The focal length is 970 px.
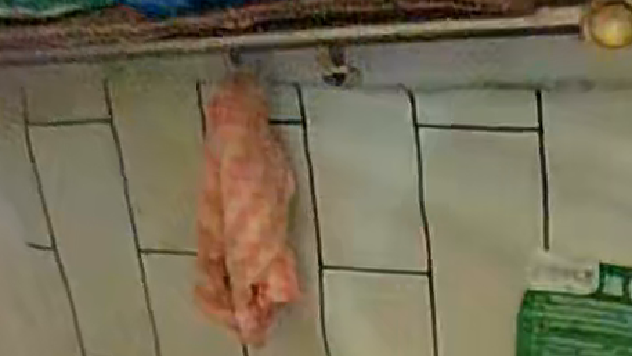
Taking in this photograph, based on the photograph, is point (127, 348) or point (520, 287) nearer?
point (520, 287)

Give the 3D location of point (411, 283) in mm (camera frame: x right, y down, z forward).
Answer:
(62, 68, 623)

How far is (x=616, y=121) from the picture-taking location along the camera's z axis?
1.724 feet

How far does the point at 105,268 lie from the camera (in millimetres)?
742

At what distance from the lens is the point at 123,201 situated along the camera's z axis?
2.338ft

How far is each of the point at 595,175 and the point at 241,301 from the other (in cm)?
22.5

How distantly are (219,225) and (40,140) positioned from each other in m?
0.19

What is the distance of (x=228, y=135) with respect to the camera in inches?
22.93

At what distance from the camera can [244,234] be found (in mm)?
587

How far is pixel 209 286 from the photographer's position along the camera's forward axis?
2.021 ft

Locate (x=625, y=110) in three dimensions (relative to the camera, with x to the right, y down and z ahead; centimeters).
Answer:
(16.7, -3.6, 52.1)

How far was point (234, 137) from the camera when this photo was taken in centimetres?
58.1

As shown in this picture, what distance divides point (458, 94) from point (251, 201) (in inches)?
5.47

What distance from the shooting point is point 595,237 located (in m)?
0.55

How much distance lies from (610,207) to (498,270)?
0.264 feet

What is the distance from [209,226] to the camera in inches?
23.76

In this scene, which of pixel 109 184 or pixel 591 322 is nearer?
pixel 591 322

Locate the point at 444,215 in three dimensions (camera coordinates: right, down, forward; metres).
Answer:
(0.079, 0.023, 0.596)

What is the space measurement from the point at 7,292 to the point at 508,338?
41.1 centimetres

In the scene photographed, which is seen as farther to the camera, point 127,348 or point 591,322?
point 127,348

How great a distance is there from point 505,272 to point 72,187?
331 millimetres
